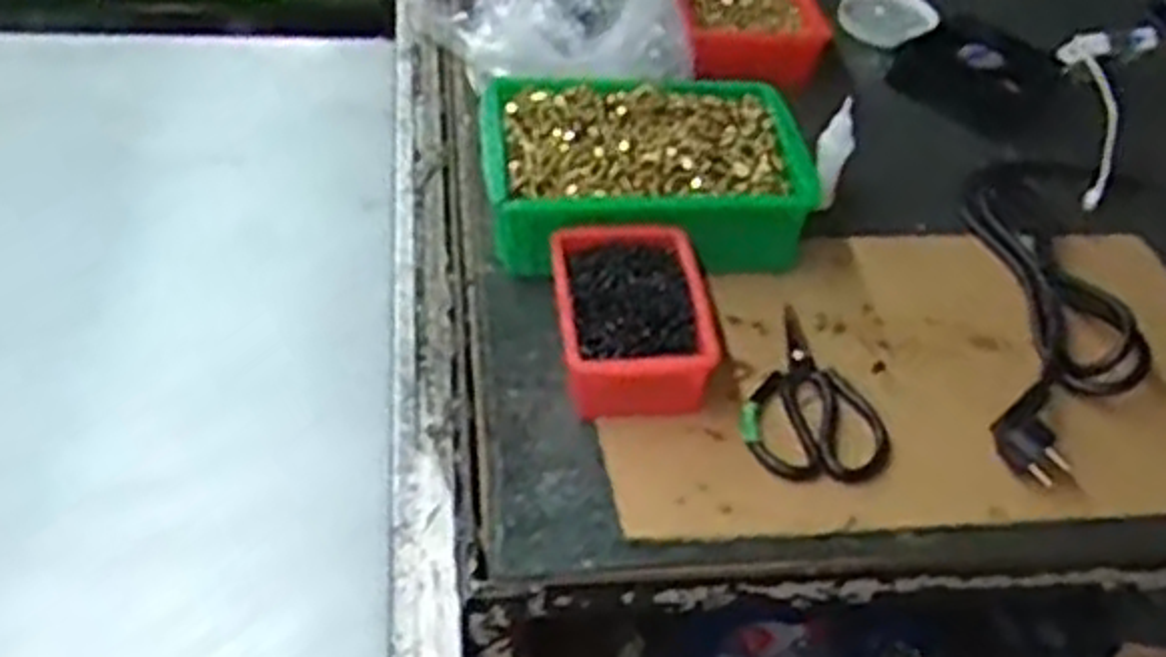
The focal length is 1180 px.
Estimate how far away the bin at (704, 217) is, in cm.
95.3
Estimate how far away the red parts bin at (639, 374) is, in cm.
81.5
